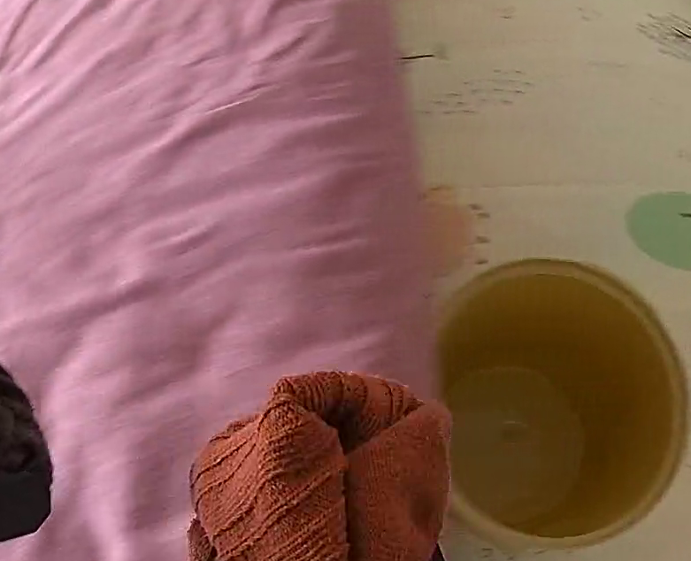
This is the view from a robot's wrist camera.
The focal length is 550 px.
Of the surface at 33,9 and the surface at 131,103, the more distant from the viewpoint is the surface at 33,9.
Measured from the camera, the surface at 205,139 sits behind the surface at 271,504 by 10.1 in.
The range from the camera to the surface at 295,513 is 3.2 in.
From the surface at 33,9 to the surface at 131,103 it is 12.0 in.
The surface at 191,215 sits 12.4 in from the camera.
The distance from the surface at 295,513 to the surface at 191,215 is 10.2 in.
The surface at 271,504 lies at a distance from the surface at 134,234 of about 10.6 in.
